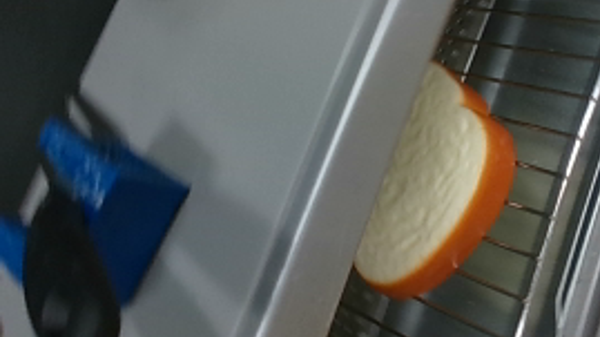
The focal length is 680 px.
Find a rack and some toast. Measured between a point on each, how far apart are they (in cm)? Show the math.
Rack: at (563, 88), depth ≈ 38.3 cm
Toast: at (440, 177), depth ≈ 30.3 cm
Difference in the image plane ≈ 8.7 cm
Depth difference = 38.3 − 30.3 = 8.0 cm
Straight-line distance = √(difference in the image plane² + depth difference²) = √(8.7² + 8.0²) = 11.8 cm
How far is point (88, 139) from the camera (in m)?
0.25
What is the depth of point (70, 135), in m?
0.24
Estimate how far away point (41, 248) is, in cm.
19.4
